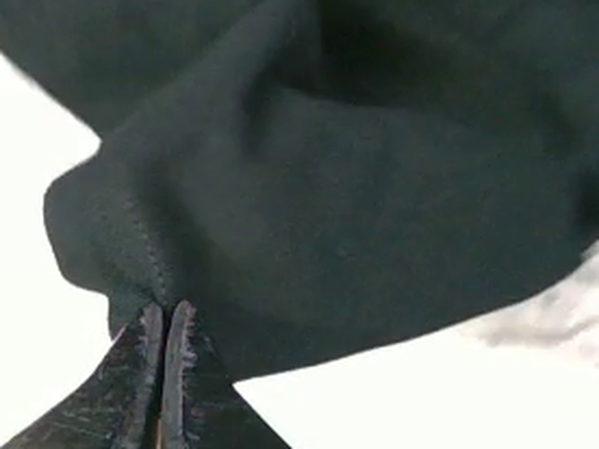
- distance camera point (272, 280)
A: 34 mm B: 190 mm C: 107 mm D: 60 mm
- B
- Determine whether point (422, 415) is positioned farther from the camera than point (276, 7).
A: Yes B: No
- A
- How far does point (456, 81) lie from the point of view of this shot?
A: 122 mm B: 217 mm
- B
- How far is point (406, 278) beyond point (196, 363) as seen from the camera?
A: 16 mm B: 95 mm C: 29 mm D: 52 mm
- B
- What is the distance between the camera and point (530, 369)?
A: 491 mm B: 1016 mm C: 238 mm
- C
